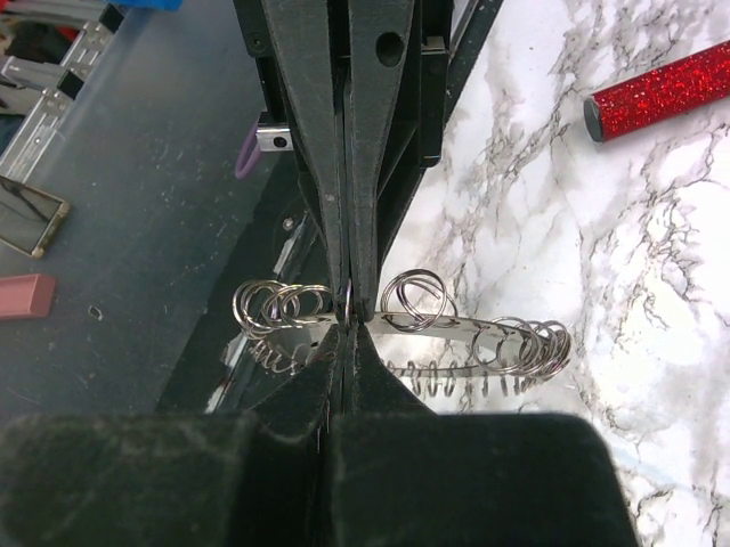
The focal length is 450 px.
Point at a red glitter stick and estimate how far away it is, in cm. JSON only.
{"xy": [696, 80], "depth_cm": 32.4}
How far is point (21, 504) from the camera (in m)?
0.030
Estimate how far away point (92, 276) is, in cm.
50.6
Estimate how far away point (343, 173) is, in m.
0.136
